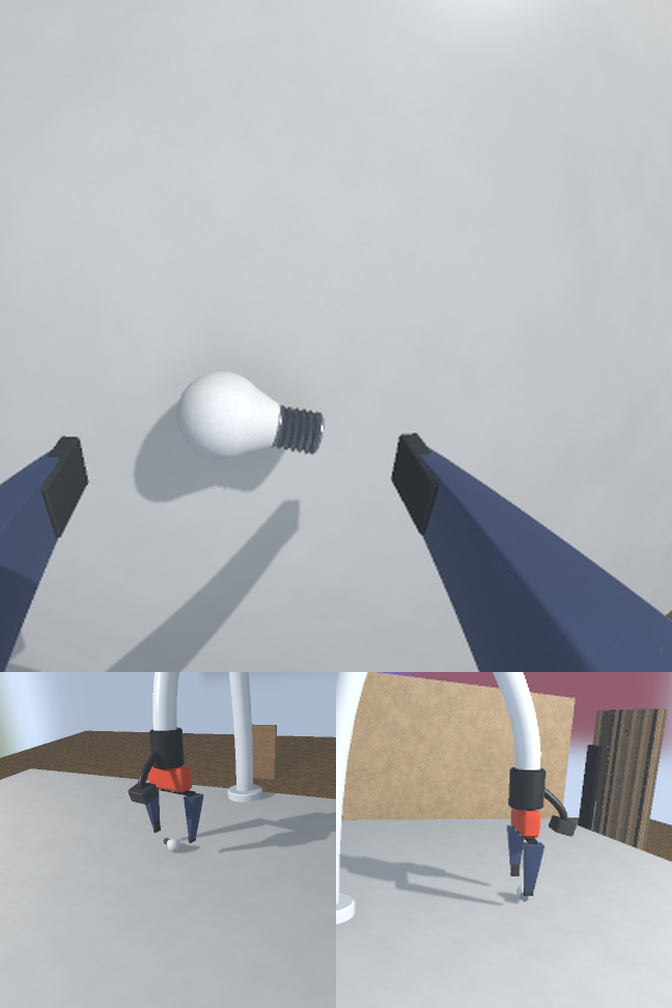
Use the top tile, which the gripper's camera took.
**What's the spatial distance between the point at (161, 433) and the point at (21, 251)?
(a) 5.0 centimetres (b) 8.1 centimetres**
b

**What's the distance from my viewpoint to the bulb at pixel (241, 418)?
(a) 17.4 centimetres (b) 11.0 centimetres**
b

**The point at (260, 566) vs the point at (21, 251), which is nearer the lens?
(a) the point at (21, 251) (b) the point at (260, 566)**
a

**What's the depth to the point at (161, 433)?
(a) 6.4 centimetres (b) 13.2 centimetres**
b

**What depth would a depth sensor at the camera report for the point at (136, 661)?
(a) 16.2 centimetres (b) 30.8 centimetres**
a

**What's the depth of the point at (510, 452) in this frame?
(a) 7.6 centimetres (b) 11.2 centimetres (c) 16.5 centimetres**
c

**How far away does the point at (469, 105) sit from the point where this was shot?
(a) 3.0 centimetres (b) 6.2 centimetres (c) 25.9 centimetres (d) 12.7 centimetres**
d

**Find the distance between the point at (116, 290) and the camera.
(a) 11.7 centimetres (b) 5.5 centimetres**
a

